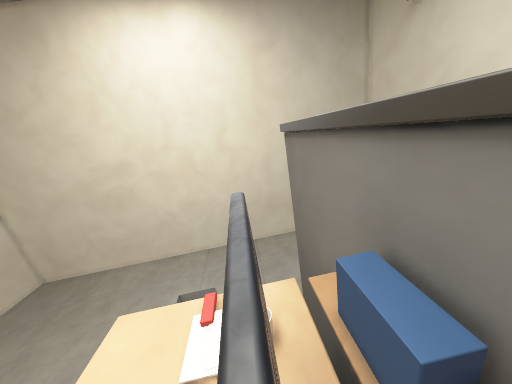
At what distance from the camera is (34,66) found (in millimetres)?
1916

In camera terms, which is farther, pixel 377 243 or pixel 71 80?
pixel 71 80

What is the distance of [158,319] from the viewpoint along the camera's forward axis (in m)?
0.86

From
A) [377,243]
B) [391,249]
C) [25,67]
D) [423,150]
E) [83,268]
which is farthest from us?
[83,268]

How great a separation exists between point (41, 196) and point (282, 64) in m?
3.27

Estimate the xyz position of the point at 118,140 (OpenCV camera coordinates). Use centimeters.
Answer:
(-160.1, -59.9, 219.3)

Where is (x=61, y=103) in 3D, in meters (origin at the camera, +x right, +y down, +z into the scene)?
(-2.096, -0.954, 2.031)

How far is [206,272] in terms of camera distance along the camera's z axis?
7.375ft

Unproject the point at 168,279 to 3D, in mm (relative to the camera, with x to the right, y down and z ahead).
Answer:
(-1042, 1042, 2243)

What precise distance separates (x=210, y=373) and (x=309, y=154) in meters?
0.90

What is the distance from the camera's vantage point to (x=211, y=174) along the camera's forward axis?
242.1cm

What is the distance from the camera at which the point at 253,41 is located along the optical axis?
6.744 ft

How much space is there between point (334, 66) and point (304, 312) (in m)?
2.54

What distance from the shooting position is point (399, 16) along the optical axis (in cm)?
175.9

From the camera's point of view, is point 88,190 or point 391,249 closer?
point 391,249

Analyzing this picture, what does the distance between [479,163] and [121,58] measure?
109.49 inches

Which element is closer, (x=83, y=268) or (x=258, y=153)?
(x=258, y=153)

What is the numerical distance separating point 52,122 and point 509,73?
3.19 m

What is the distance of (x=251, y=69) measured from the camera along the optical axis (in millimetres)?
2130

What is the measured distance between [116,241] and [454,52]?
3937 mm

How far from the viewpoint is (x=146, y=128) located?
2188mm

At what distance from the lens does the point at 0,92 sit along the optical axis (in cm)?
194.7

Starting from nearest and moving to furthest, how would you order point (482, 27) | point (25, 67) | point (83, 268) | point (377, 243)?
point (377, 243)
point (482, 27)
point (25, 67)
point (83, 268)
